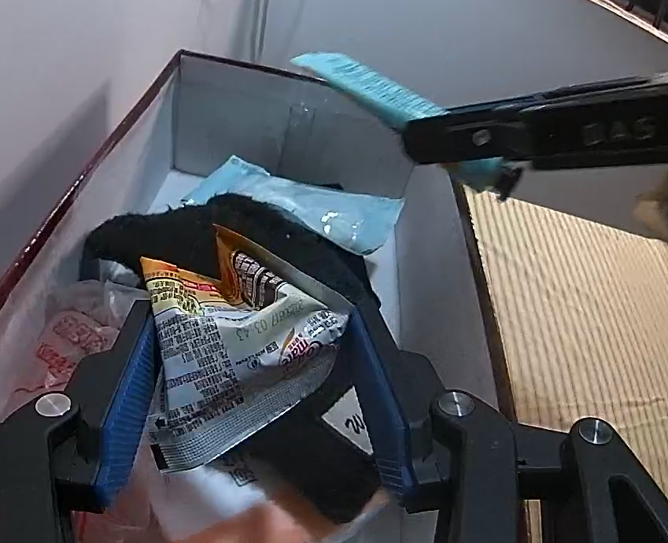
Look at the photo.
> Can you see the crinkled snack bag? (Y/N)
Y
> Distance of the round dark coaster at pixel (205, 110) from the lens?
no round dark coaster in this image
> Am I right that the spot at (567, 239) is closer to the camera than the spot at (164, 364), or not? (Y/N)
N
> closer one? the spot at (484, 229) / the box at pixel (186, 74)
the box at pixel (186, 74)
